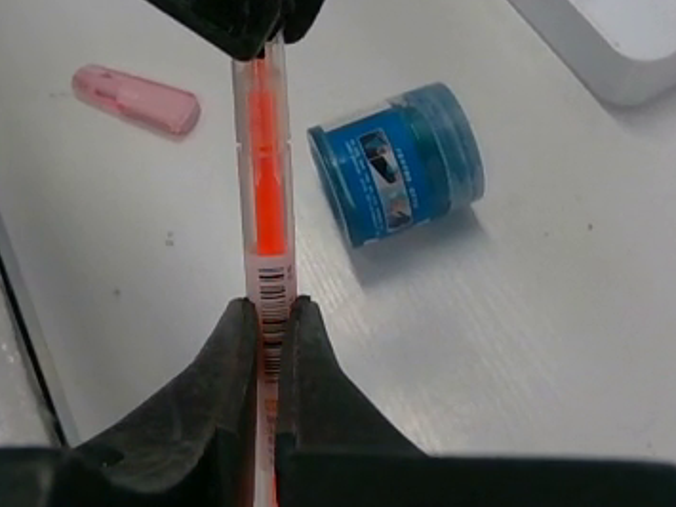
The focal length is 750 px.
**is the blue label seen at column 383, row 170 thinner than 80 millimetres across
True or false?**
true

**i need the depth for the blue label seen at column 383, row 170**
approximately 34.6 centimetres

